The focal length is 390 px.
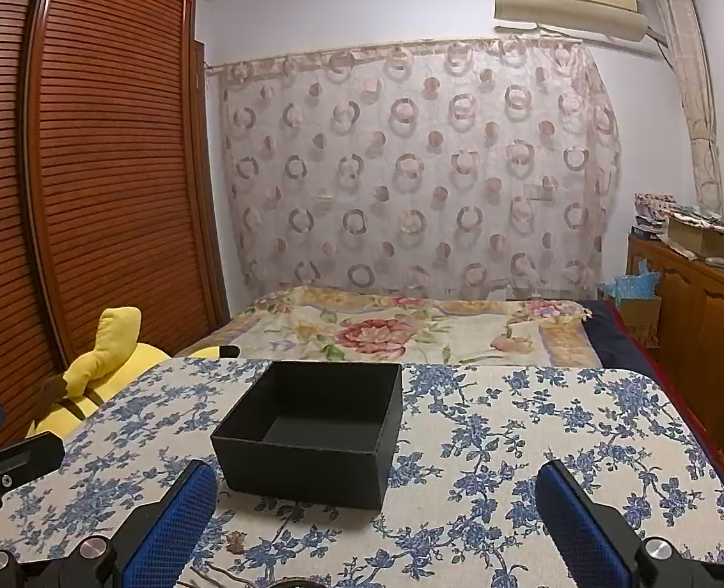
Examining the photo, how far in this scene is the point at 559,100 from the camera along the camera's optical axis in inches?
71.31

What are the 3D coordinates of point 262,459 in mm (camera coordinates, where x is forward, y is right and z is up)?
(258, -73, -116)

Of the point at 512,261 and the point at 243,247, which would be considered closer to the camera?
the point at 512,261

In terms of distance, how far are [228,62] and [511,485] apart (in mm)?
2686

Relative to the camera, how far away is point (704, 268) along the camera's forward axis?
3.806 ft

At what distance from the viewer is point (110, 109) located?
0.913 m

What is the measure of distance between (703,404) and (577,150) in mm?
1445

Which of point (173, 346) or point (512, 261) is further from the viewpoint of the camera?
point (512, 261)

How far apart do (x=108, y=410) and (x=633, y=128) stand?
255.9 centimetres

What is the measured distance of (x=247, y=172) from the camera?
230.2cm

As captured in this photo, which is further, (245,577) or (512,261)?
(512,261)

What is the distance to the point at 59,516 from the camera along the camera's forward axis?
0.777 ft

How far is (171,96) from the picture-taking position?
1187 mm

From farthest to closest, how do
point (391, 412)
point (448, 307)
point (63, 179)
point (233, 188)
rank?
point (233, 188) → point (448, 307) → point (63, 179) → point (391, 412)

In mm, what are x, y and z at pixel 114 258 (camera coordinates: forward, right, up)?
(993, -724, 131)

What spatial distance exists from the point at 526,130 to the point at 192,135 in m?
1.659

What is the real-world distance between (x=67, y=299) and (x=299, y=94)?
1805 millimetres

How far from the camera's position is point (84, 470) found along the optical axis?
30.1 cm

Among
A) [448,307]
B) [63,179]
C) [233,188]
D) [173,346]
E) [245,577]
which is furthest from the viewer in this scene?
[233,188]

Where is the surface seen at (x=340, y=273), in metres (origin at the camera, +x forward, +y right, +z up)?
(2.365, -0.128, 0.126)

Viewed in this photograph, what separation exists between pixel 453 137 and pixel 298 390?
199.8 centimetres

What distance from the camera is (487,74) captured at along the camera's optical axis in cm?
187.9

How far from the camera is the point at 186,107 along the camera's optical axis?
126.8cm
